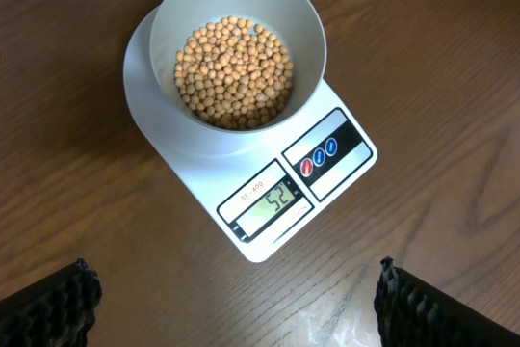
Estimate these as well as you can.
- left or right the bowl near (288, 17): right
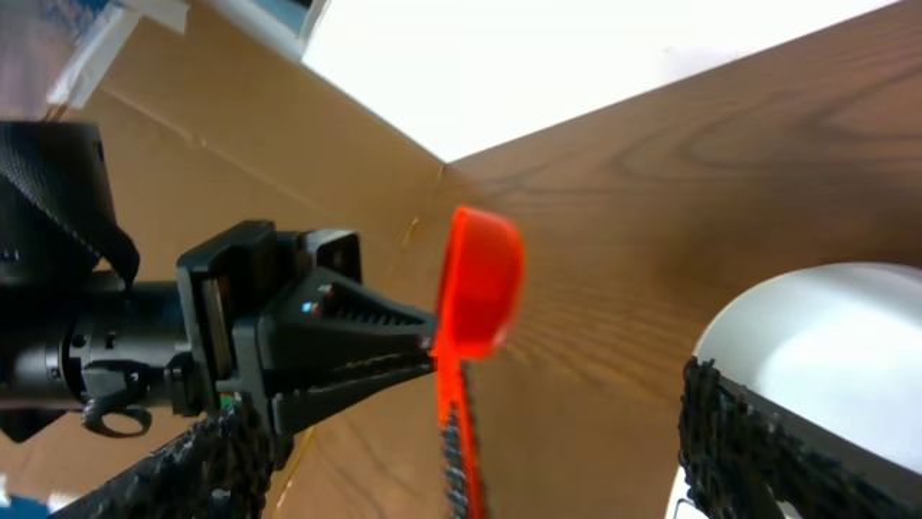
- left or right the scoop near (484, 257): right
